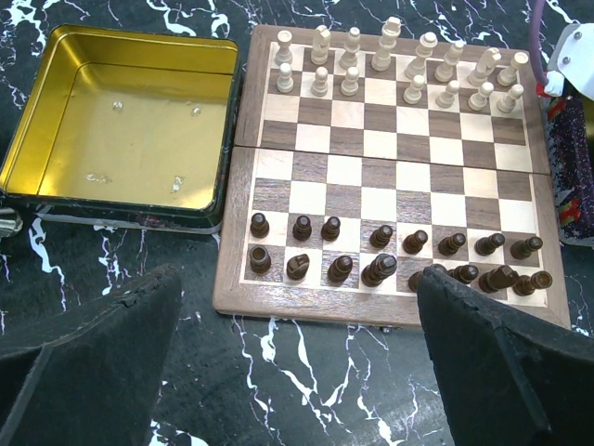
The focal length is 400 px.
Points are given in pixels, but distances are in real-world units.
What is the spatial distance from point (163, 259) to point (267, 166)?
0.120 m

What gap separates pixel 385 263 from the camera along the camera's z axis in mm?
275

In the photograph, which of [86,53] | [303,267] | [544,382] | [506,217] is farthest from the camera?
[86,53]

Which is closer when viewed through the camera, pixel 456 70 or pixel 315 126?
pixel 315 126

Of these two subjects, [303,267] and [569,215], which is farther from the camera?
[569,215]

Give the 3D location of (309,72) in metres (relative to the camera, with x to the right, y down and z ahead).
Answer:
(0.012, -0.145, 0.389)

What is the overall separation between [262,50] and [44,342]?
1.224ft

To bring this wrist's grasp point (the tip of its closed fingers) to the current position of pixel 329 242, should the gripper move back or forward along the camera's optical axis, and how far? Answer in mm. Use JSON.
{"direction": "forward", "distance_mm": 182}

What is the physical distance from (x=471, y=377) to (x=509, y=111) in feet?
1.156

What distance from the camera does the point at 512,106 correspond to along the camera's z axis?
375 millimetres

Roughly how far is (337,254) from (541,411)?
258mm

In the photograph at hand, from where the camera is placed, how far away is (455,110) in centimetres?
38.0

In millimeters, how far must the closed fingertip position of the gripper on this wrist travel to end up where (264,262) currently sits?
156

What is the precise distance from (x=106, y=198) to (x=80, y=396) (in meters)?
0.312

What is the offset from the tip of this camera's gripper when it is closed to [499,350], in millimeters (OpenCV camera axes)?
(44, 9, -63)

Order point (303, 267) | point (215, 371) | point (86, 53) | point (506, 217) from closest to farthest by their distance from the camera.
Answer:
point (303, 267)
point (215, 371)
point (506, 217)
point (86, 53)

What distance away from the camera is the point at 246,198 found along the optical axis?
1.122 feet

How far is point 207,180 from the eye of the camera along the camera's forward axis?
0.369m

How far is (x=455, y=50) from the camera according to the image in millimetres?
358

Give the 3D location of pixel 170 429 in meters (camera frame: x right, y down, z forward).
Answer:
(-0.097, 0.158, 0.304)

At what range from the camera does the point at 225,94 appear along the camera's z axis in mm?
401

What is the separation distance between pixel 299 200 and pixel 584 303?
0.881ft

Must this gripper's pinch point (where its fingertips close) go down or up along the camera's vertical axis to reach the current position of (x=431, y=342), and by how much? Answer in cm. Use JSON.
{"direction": "down", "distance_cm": 2.0}

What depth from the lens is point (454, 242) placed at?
0.317 meters

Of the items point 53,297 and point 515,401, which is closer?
point 515,401

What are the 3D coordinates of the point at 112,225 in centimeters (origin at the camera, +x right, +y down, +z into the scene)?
(-16.1, 0.2, 35.2)

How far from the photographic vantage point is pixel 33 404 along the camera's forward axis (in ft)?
0.223
